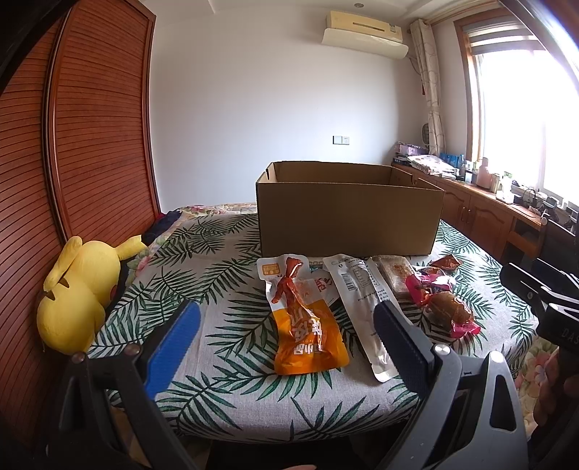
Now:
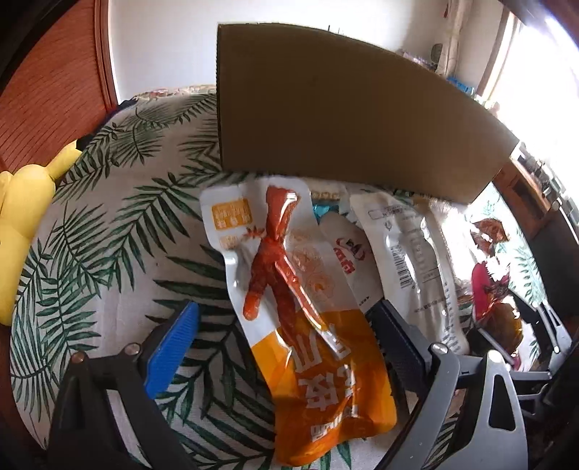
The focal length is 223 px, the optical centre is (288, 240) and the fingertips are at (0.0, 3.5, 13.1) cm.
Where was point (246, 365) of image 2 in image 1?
[272, 330]
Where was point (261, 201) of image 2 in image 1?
[283, 263]
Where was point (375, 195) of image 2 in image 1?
[336, 255]
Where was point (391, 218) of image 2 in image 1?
[342, 263]
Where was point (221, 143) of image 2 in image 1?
[261, 243]
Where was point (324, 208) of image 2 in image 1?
[315, 268]
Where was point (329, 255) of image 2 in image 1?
[312, 282]
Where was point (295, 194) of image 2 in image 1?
[300, 262]
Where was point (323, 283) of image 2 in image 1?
[308, 292]
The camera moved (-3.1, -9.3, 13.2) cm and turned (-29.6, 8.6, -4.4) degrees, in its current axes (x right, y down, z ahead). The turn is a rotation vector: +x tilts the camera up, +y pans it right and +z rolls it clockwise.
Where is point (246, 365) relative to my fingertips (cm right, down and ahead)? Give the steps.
In image 1: (272, 330)
Lens distortion: noticeable, but triangulation still works here
With the camera's turn undone = (272, 330) rotated by (29.6, -8.6, 4.4) degrees = (237, 208)
Disparity in y = 208 − 365 = -157 px
Pixels from centre = 208 − 240 = -32 px
Depth = (focal length × move down − pixels from centre × move ahead) / disparity = (223 × (-9.3) − (-32) × 13.2) / (-157) = (-2073.9 − (-422.4)) / (-157) = -1651.5 / (-157) = 10.5 cm
Right of the camera ≈ -2.3 cm
Down from the camera ≈ 6.8 cm
From the fingertips = (right, down, depth) − fingertips = (-2.3, 6.8, 10.5) − (0.0, 3.5, 13.1) = (-2.3, 3.3, -2.6) cm
Would closing now pinch that exact spot? no
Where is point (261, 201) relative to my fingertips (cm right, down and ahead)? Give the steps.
In image 1: (283, 263)
Lens distortion: small
With the camera's turn undone = (283, 263) rotated by (29.6, -8.6, 4.4) degrees = (249, 139)
Disparity in y = 139 − 201 = -62 px
Pixels from centre = 139 − 240 = -101 px
Depth = (focal length × move down − pixels from centre × move ahead) / disparity = (223 × (-9.3) − (-101) × 13.2) / (-62) = (-2073.9 − (-1333.2)) / (-62) = -740.7 / (-62) = 11.9 cm
Right of the camera = (x − centre x) × depth / focal length = (261 − 288) × 11.9 / 223 = -1.4 cm
Down from the camera = (y − centre y) × depth / focal length = (201 − 240) × 11.9 / 223 = -2.1 cm
From the fingertips = (right, down, depth) − fingertips = (-1.4, -2.1, 11.9) − (0.0, 3.5, 13.1) = (-1.4, -5.6, -1.2) cm
Would closing now pinch that exact spot? no
